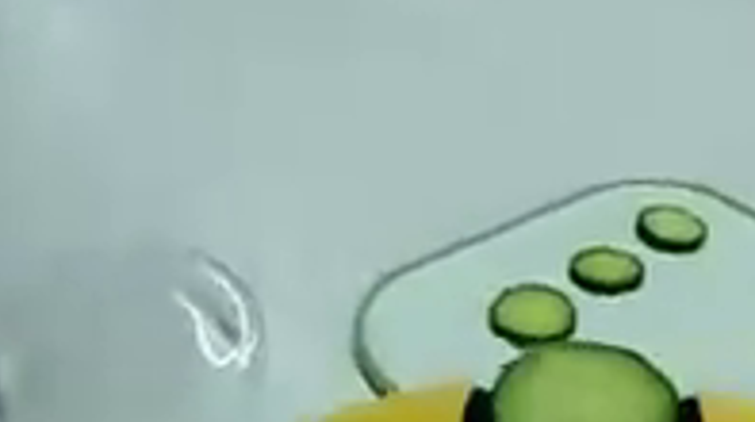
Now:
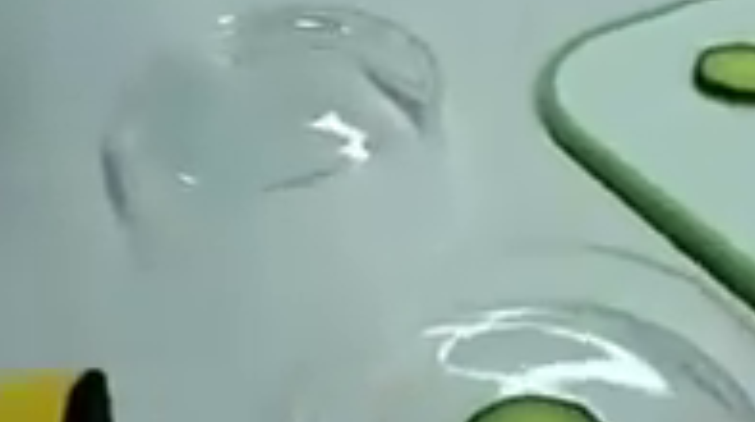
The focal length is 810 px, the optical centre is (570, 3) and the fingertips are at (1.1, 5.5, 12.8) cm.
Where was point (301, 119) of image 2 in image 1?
[140, 369]
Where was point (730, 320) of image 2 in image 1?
out of view
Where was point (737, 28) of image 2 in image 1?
[533, 265]
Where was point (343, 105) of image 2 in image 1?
[176, 355]
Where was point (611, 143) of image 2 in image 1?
[407, 393]
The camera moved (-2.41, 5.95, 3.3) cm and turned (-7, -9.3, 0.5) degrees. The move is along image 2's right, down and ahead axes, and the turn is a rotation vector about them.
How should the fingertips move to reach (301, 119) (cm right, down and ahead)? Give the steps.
Same point in image 1: (140, 369)
Lens distortion: too large to triangulate
Depth ≈ 25.3 cm
Right of the camera ≈ -8.8 cm
Down from the camera ≈ 3.8 cm
From the fingertips = (right, down, depth) − fingertips = (-8.8, 3.8, 25.3) − (1.1, 5.5, 12.8) = (-9.9, -1.7, 12.5) cm
Would closing now pinch that exact spot? no
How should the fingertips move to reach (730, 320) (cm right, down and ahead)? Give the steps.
Same point in image 1: out of view, so can't triangulate
Depth ≈ 18.3 cm
Right of the camera ≈ 3.9 cm
Down from the camera ≈ 7.7 cm
From the fingertips = (right, down, depth) − fingertips = (3.9, 7.7, 18.3) − (1.1, 5.5, 12.8) = (2.8, 2.2, 5.5) cm
Would closing now pinch that exact spot? no
